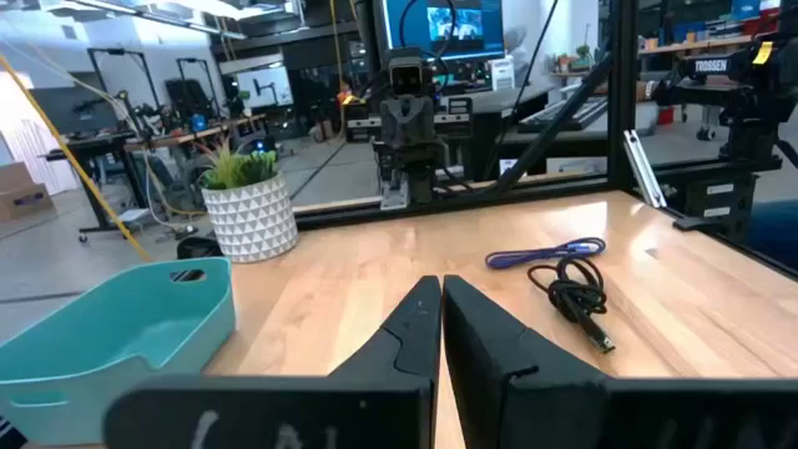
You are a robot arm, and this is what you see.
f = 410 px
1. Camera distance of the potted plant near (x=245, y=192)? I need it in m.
About 0.62 m
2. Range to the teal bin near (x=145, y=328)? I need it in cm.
About 47 cm
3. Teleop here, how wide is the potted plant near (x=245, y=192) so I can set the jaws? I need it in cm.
About 12 cm
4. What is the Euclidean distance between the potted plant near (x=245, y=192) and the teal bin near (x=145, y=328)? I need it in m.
About 0.23 m
